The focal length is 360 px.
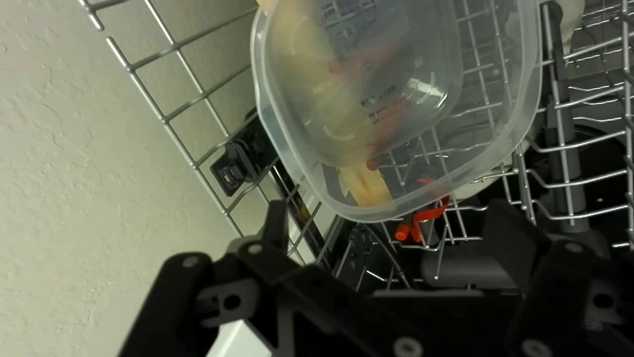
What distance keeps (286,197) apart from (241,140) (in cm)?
9.5

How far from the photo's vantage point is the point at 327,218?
45.3 centimetres

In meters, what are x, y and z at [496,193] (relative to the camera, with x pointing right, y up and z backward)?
(0.202, -0.016, -0.417)

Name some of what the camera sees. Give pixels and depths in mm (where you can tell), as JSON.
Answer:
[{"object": "clear plastic container", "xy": [421, 144]}, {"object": "wall", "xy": [75, 174], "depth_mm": 326}]

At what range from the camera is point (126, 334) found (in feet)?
1.14

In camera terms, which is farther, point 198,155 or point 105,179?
point 198,155

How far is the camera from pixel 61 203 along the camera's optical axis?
314mm

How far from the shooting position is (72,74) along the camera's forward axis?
0.33 metres

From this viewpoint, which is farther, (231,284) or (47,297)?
(47,297)

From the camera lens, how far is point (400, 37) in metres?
0.28

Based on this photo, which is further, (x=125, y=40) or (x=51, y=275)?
(x=125, y=40)

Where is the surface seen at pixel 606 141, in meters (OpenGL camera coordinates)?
(0.253, 0.034, -0.322)

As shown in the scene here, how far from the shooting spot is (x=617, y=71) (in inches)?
11.81

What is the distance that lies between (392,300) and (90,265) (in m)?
0.33

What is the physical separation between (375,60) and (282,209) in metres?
0.18

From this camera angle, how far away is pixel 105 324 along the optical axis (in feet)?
1.09

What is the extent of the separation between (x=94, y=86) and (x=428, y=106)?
310 millimetres

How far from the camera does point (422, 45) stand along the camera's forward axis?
11.06 inches
